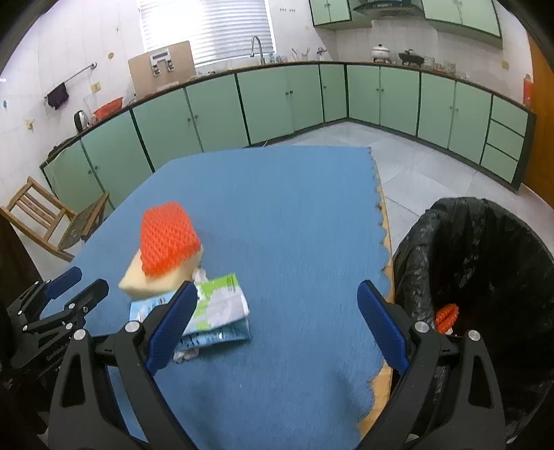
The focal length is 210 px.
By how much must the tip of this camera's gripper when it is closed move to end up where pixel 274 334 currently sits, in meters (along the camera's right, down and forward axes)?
(-0.004, 0.058, 0.039)

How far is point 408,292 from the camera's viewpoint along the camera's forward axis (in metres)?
0.16

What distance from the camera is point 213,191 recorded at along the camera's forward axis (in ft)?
1.21

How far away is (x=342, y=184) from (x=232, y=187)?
7.47 inches

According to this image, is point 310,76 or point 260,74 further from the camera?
point 310,76

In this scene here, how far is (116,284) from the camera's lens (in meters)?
0.23

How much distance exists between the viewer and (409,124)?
5.392 ft

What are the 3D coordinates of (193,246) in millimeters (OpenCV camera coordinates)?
(-86, 20, 201)

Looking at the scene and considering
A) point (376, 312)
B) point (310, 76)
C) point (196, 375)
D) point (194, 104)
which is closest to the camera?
point (376, 312)

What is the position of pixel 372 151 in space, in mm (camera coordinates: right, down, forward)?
(789, -627, 1568)

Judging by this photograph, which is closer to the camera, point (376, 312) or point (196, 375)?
point (376, 312)

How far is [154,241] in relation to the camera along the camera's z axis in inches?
8.21

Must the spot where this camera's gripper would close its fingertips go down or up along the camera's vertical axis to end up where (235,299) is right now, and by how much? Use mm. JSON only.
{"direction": "down", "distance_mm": 24}

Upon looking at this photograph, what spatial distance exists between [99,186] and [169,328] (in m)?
1.75

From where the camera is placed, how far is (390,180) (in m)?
1.22

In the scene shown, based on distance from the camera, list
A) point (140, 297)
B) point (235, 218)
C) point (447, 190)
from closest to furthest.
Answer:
1. point (140, 297)
2. point (235, 218)
3. point (447, 190)

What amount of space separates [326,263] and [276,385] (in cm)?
13.2

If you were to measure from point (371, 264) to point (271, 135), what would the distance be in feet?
6.23

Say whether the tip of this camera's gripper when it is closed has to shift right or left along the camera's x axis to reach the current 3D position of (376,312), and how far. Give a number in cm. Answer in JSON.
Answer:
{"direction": "right", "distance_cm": 4.5}

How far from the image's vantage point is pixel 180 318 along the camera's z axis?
0.289 ft

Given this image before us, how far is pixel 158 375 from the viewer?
14.0cm

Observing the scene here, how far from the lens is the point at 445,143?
1.39m

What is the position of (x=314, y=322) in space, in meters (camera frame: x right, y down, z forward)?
(0.032, 0.085, 0.172)

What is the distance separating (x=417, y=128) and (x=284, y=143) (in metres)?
1.36

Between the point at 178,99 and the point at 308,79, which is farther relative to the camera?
the point at 308,79

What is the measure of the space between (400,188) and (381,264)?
1.17 m

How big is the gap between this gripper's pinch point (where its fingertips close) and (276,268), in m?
0.10
